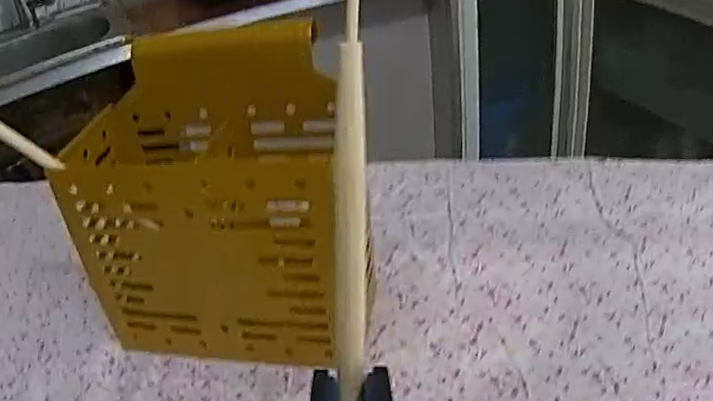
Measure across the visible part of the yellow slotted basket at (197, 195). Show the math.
Actual span ~ 18.3 cm
Edges: (190, 355), (192, 32)
Span in the image = sqrt((192 - 190)**2 + (355 - 32)**2) = 323 px
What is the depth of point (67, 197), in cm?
28.1
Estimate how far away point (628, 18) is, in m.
1.138
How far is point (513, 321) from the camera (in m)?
0.330
